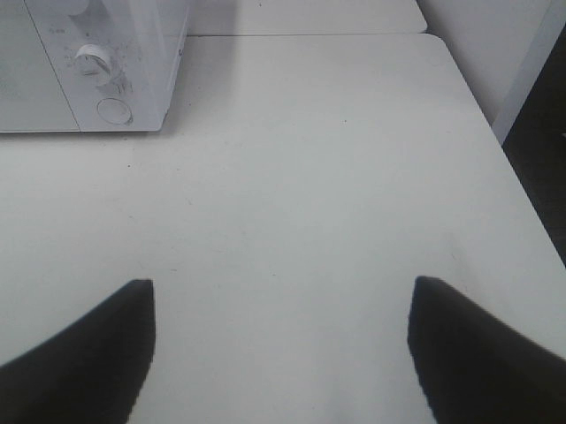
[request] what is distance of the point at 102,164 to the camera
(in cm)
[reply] ~50.3 cm
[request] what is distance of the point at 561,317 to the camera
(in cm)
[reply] ~37.8 cm
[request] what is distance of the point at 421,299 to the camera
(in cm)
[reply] ~11.3 cm
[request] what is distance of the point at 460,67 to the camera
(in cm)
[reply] ~66.7 cm
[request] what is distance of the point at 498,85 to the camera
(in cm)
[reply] ~56.8 cm
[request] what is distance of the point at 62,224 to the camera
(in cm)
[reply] ~44.5 cm
